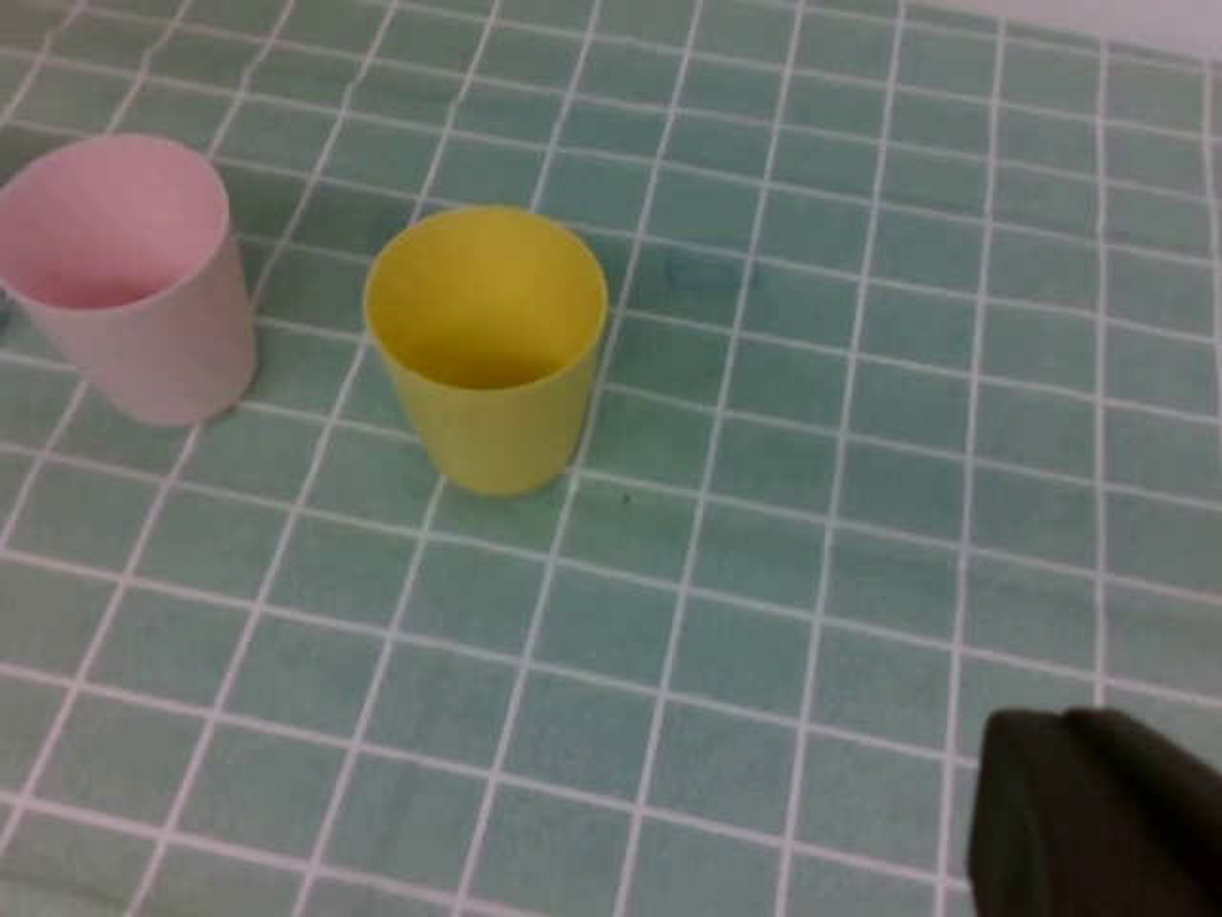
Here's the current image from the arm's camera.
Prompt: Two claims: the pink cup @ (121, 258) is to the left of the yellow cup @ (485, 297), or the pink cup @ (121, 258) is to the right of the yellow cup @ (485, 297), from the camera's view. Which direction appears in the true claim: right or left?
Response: left

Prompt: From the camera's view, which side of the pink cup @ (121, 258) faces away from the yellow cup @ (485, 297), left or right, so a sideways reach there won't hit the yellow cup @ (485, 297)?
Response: left

